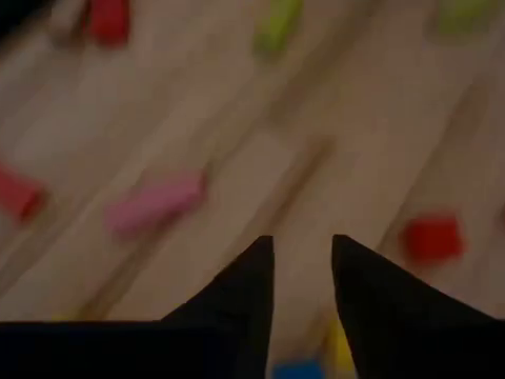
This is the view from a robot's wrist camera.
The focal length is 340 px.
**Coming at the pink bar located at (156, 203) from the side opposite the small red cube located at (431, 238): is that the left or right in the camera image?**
left

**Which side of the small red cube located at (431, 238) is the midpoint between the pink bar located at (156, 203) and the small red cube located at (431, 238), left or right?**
left

